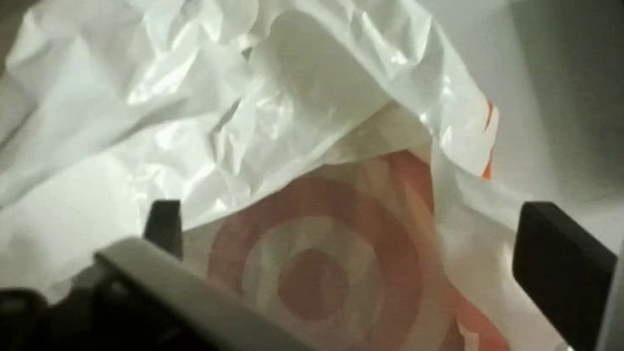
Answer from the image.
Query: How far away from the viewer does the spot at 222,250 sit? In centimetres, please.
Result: 37.8 cm
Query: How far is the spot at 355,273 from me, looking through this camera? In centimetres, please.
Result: 37.7 cm
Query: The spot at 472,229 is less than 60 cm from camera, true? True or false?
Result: True
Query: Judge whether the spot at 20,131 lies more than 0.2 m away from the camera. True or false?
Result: False
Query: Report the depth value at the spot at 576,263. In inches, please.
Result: 5.7 in
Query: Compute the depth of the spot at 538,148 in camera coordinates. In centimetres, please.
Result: 35.8 cm
